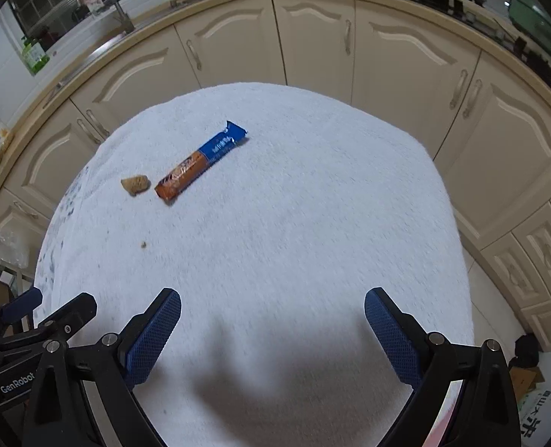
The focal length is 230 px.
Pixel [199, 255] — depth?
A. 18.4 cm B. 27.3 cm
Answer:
A
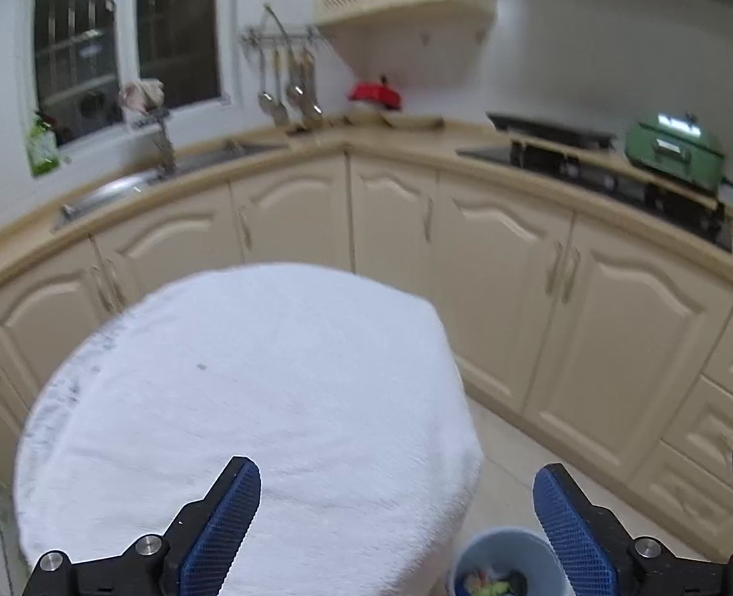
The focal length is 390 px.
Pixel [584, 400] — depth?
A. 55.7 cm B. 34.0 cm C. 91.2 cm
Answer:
C
